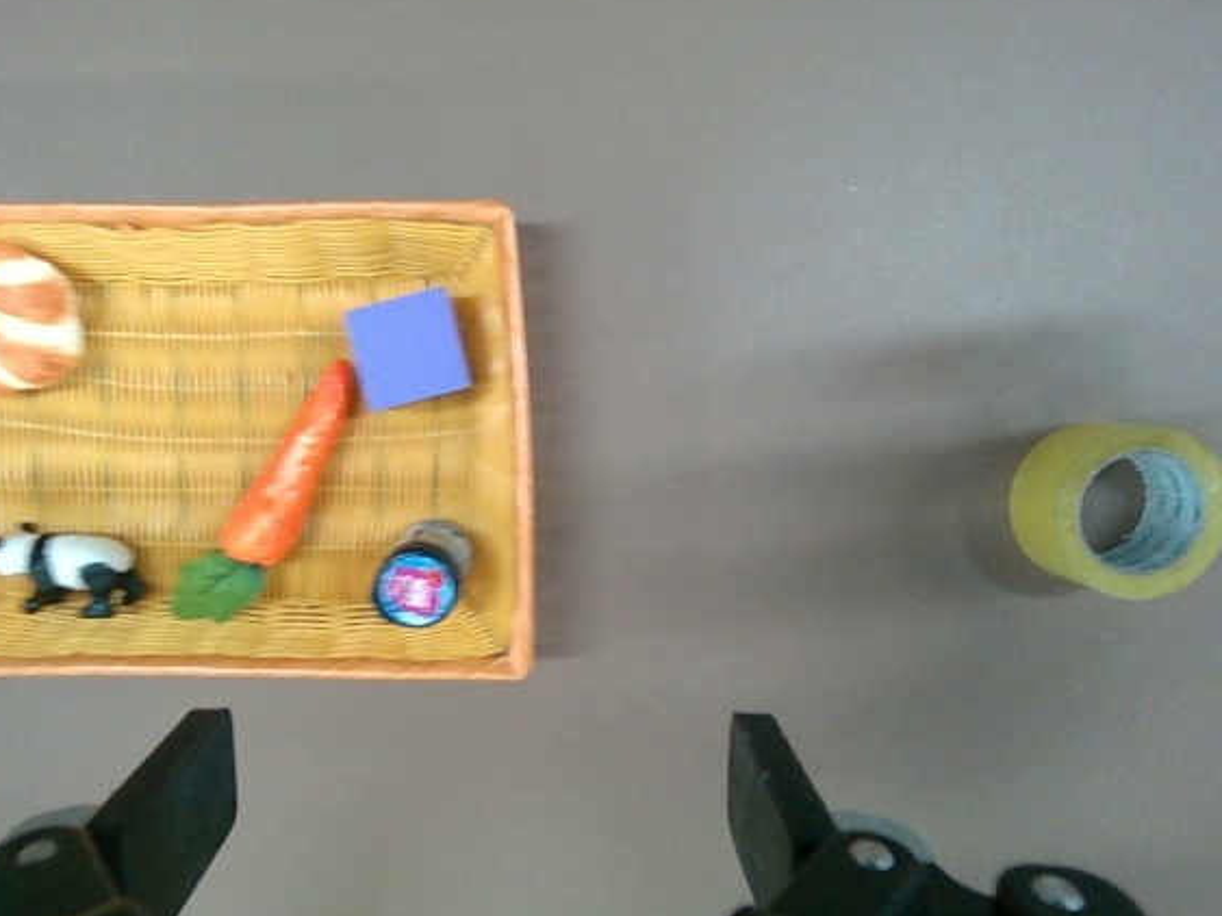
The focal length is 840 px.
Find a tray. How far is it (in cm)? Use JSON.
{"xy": [515, 439], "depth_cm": 49.0}
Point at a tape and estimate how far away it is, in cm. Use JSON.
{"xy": [1116, 511], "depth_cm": 56.4}
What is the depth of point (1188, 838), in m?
0.58
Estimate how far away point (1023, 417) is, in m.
0.56
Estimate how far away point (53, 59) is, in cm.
54.1
